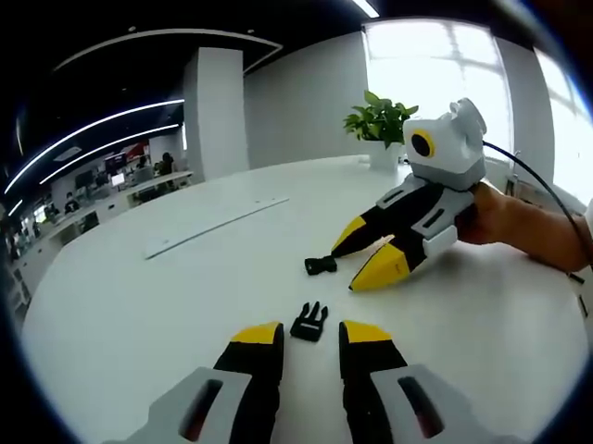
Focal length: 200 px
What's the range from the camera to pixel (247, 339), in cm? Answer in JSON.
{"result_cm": 8}
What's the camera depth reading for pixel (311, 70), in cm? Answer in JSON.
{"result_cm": 203}
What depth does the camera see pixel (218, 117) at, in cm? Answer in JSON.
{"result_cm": 200}
